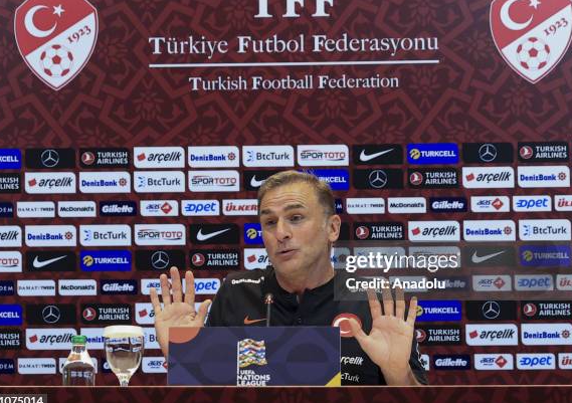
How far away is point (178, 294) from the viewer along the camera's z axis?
5.26 metres

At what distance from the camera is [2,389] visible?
10.8 feet

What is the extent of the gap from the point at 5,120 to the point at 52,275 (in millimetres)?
917

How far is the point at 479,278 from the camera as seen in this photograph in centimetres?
435

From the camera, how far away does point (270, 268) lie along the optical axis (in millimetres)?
6047

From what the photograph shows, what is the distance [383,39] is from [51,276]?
2.22 meters

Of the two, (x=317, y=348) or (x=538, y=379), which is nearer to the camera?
(x=317, y=348)

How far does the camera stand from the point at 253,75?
30.4 feet

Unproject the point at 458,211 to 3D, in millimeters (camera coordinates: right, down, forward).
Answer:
(928, 54, 9082)

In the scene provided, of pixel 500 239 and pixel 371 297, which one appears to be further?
pixel 500 239

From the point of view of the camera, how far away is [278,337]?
12.6ft

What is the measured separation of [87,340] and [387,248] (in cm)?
512

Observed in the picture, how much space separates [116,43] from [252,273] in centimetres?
359

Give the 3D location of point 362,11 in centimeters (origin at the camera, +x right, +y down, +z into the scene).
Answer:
(42, -104, 928)

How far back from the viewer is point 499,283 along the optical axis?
466 cm

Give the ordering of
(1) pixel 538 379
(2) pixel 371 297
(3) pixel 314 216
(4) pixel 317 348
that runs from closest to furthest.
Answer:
(4) pixel 317 348 → (2) pixel 371 297 → (3) pixel 314 216 → (1) pixel 538 379

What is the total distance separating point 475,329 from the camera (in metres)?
9.12

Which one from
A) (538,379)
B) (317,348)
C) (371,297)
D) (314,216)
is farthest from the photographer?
(538,379)

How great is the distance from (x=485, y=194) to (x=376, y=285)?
4.54 meters

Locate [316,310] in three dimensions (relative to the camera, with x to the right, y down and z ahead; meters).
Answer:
(0.10, 0.36, 5.62)

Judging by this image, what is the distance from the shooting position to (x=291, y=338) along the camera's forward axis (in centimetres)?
383

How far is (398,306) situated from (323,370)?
3.02 feet

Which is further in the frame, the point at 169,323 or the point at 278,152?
the point at 278,152
